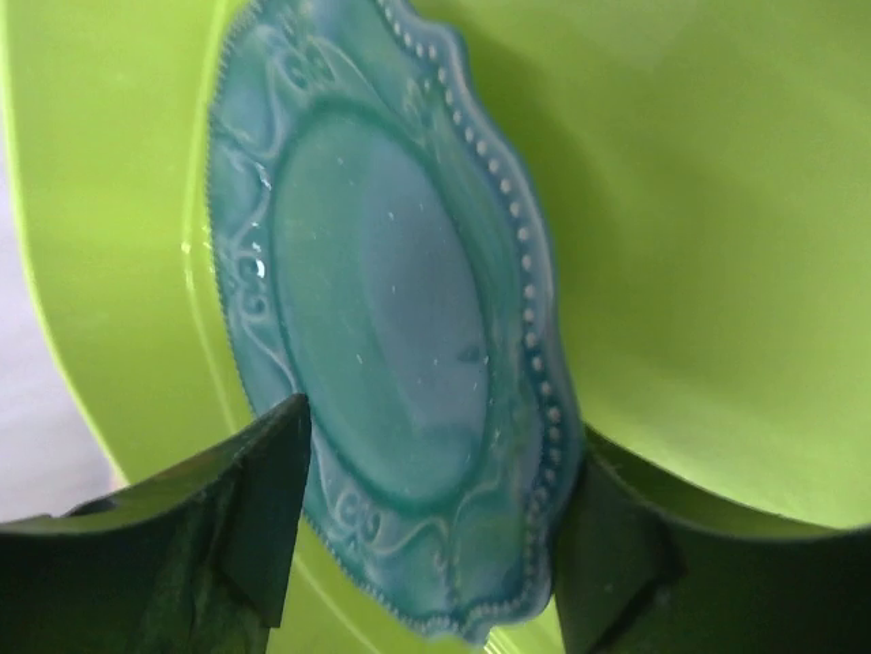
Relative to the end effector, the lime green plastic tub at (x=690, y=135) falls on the right.
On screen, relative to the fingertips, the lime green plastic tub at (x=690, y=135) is higher.
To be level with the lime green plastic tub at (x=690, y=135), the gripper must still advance 0.034 metres.
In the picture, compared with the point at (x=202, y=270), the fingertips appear lower.
